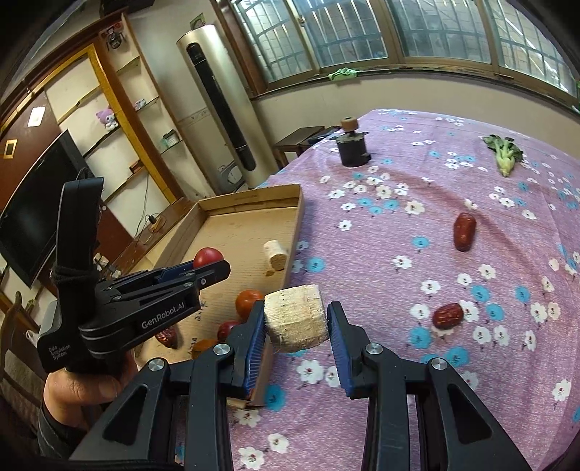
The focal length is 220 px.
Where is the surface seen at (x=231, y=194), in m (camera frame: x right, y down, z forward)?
(-0.111, -0.096, 0.368)

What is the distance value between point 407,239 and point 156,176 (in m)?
2.065

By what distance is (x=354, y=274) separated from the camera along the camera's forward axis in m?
0.241

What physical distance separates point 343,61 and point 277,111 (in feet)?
2.467

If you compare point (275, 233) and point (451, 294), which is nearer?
point (451, 294)

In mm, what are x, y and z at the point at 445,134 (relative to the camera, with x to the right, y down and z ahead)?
(362, -280, 396)

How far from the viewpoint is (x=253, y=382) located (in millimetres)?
75

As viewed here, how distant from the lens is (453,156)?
330 millimetres

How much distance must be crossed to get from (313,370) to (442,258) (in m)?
0.181

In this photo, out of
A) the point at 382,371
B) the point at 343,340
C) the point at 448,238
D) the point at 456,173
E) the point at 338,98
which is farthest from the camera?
the point at 338,98

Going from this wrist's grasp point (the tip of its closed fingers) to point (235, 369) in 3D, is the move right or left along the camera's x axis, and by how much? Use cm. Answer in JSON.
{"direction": "left", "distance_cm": 2.3}

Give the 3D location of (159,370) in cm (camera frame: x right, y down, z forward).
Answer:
(-4.9, 4.3, 6.1)

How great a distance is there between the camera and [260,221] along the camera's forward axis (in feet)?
1.164

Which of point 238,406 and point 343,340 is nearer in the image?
point 343,340

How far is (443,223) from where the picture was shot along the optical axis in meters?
0.240

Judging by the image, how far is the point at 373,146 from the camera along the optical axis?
0.437m

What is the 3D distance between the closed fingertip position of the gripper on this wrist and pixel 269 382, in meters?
0.103

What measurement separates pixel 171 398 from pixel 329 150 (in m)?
0.515

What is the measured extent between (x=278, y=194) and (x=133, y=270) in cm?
164.9

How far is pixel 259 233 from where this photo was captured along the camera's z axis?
0.334 meters

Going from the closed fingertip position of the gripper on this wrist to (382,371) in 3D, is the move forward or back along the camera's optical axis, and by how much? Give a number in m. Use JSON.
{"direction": "back", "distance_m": 0.065}

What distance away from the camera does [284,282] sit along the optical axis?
22.2cm

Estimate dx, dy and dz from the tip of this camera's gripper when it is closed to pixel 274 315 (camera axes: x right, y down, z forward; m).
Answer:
(-0.012, -0.004, -0.020)

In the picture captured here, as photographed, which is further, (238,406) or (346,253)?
(346,253)

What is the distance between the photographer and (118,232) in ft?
5.129

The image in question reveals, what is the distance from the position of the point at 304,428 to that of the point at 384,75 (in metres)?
1.523

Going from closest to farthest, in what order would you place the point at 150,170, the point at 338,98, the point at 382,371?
the point at 382,371, the point at 338,98, the point at 150,170
